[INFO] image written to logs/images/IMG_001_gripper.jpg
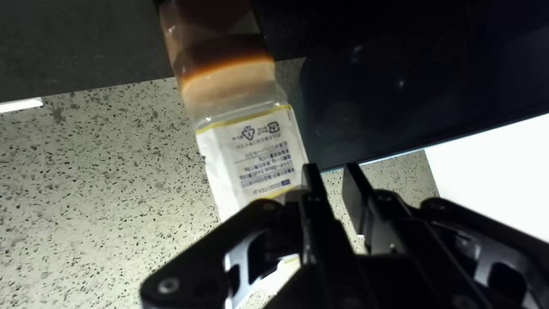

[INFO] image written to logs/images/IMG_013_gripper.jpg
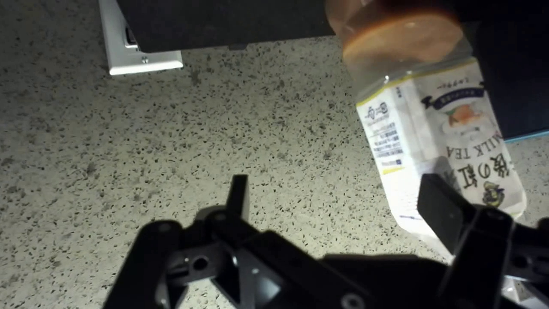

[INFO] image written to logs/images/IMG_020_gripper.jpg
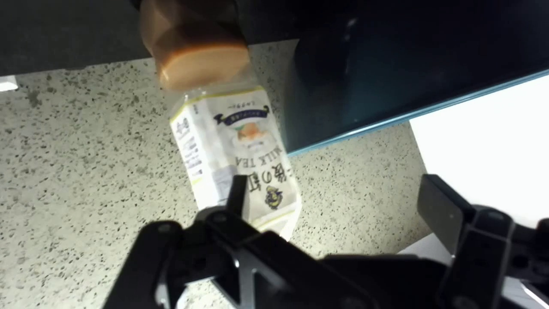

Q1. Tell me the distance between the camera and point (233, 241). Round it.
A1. approx. 10 centimeters

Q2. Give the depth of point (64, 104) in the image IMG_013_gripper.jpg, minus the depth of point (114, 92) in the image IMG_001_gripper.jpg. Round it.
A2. -5 centimeters

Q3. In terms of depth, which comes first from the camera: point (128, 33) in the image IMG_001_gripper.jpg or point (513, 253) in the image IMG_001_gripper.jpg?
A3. point (513, 253) in the image IMG_001_gripper.jpg

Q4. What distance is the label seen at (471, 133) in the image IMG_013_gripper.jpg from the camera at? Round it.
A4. approx. 16 centimeters

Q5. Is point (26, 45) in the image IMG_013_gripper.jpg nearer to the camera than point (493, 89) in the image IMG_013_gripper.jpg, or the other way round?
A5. point (493, 89) in the image IMG_013_gripper.jpg

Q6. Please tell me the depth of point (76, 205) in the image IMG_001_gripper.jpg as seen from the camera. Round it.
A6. approx. 31 centimeters

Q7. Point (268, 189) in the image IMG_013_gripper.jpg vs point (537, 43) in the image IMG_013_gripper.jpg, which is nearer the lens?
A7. point (537, 43) in the image IMG_013_gripper.jpg

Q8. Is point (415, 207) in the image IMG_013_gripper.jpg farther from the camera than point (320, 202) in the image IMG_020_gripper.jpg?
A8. no

